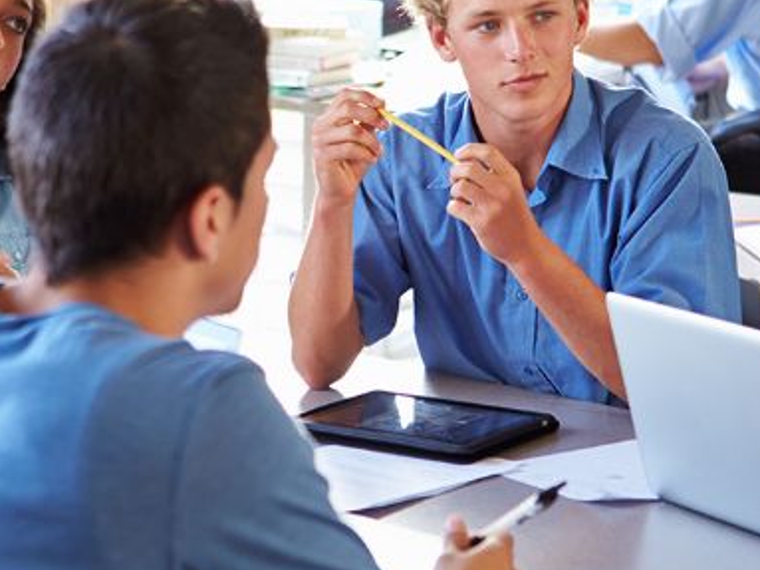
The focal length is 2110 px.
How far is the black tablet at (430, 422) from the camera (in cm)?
239.6
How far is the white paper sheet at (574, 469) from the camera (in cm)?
225.0
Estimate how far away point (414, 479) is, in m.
2.240
